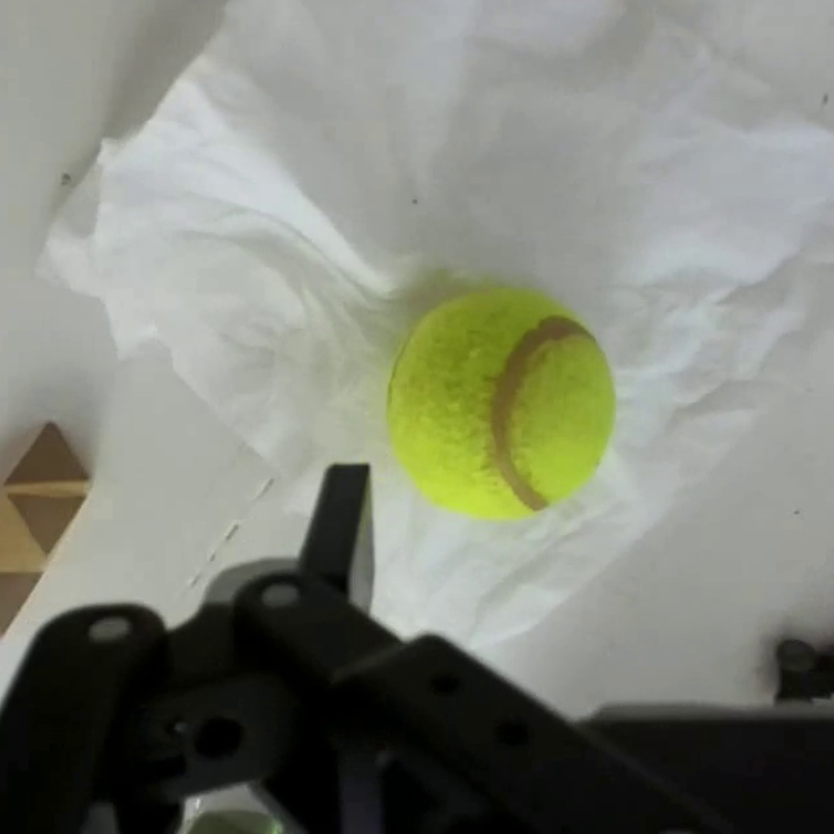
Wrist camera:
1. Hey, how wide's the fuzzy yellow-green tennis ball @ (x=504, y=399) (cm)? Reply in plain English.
Width-wise, the fuzzy yellow-green tennis ball @ (x=504, y=399) comes in at 6.1cm.
